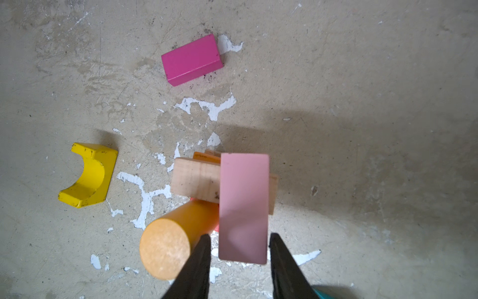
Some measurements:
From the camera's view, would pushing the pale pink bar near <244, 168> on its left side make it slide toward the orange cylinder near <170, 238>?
No.
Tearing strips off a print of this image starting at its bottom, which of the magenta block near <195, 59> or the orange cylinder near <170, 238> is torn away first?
The orange cylinder.
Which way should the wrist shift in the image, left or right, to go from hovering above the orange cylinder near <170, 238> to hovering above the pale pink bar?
Right.
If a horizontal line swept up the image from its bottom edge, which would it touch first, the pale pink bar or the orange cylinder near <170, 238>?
The orange cylinder.
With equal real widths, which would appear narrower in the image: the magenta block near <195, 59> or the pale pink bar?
The magenta block.
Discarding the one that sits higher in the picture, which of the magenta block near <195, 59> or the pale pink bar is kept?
The pale pink bar.
